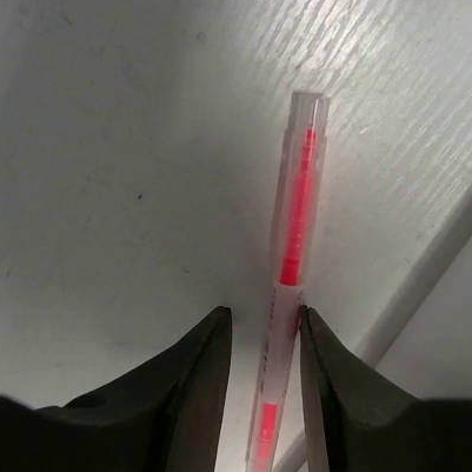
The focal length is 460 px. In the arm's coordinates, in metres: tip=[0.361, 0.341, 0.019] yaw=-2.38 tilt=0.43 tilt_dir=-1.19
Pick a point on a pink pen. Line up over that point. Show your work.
Pink pen: at (298, 180)
Going straight down, the gripper lands at: (264, 314)
Error right in the image ≈ 0.010 m
Error up in the image ≈ 0.046 m
Image right, in the arm's axes = (cos(yaw), sin(yaw)) = (cos(-2.38), sin(-2.38)) = (-0.724, -0.690)
Image up, in the arm's axes = (-sin(yaw), cos(yaw)) = (0.690, -0.724)
Move = error right * image right + error up * image up = 0.010 * (-0.724, -0.690) + 0.046 * (0.690, -0.724) = (0.024, -0.040) m
New position = tip + move = (0.361, 0.341) + (0.024, -0.040) = (0.385, 0.301) m
Length of the move = sqrt(0.024^2 + (-0.040)^2) = 0.047 m
Already lined up (within 0.02 m)? 0.047 >= 0.02, so no
